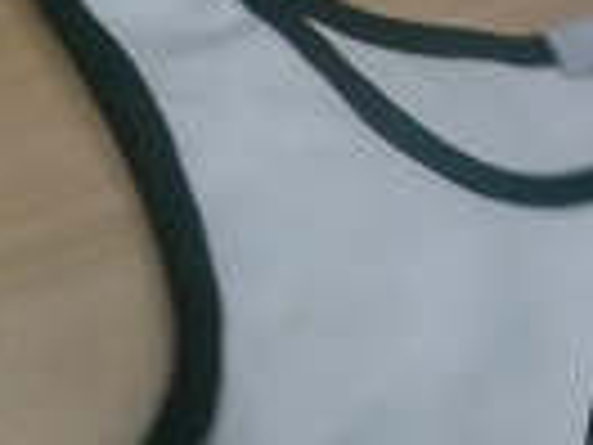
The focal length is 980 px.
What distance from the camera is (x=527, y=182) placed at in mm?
231

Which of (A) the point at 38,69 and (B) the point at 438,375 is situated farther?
(A) the point at 38,69

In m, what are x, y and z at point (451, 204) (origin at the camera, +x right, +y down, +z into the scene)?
(0.033, -0.004, 0.222)

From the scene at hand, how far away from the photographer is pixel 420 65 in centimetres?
24.6

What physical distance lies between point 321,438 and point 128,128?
3.12 inches

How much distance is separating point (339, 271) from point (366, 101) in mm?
49

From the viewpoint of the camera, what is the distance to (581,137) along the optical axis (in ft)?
0.799

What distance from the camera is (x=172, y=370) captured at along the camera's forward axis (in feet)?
0.600

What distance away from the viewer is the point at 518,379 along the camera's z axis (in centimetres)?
19.9

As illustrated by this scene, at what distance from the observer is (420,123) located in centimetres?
23.4

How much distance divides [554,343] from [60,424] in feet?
0.330

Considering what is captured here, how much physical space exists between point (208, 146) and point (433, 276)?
0.055m

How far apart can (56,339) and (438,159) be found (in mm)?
98

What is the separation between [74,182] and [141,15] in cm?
5.2

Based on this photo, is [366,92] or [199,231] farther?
[366,92]

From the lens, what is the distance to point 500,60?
252 mm

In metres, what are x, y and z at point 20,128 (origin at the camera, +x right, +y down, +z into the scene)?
(-0.060, -0.021, 0.207)

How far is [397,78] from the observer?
0.241 m

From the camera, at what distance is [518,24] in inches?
10.32

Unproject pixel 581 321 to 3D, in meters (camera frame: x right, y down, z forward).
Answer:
(0.058, 0.020, 0.212)
